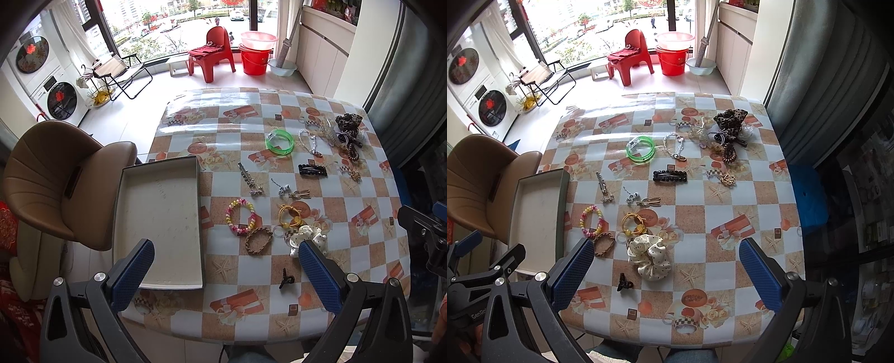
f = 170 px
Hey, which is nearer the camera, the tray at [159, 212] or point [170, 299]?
point [170, 299]
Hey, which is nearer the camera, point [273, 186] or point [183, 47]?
point [273, 186]
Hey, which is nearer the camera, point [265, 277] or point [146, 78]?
point [265, 277]
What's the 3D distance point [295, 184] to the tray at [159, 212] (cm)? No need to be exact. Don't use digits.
thirty-two centimetres
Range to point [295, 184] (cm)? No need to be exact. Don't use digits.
thirty-nine centimetres
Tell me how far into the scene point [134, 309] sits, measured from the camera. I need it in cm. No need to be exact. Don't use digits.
twenty-eight centimetres
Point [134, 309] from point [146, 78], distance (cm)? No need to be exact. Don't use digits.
two hundred forty-one centimetres
